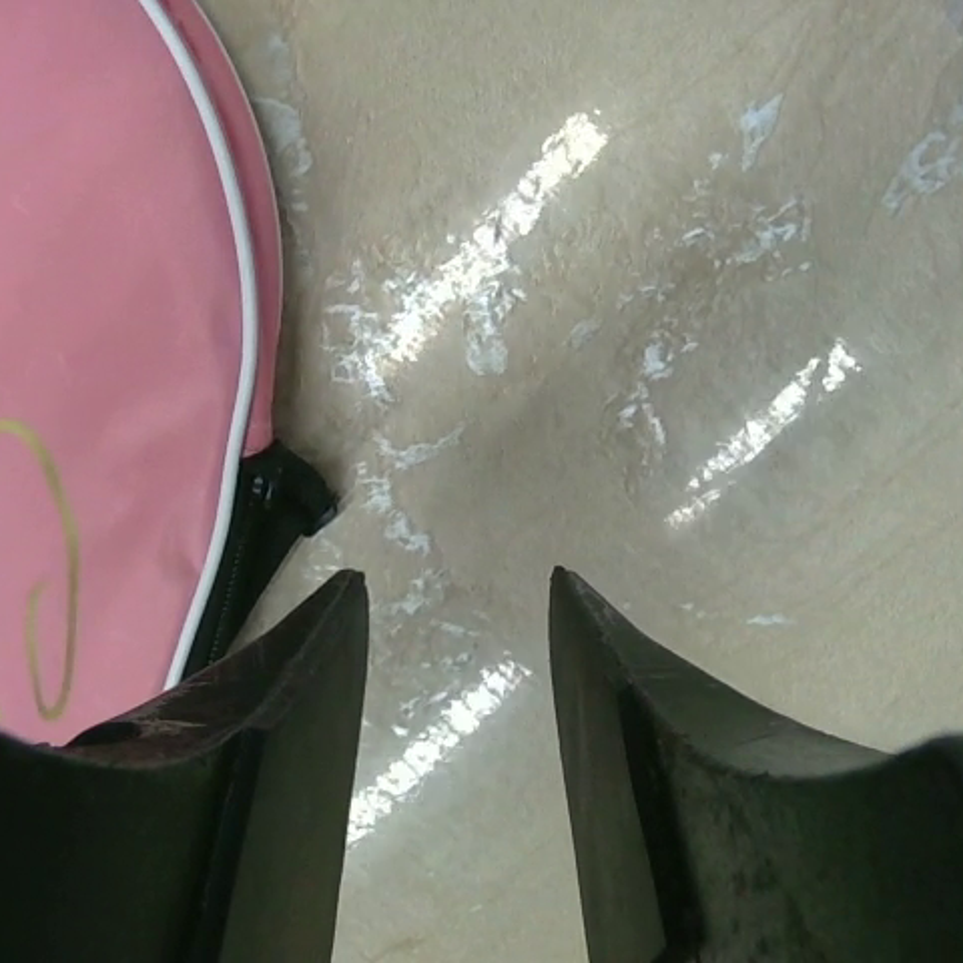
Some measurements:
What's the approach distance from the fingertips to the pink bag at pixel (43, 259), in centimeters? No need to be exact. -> roughly 6 cm
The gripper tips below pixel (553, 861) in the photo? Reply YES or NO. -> NO
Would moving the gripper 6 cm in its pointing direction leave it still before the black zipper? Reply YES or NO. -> NO
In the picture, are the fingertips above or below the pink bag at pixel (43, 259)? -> below
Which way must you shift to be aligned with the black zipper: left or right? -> left
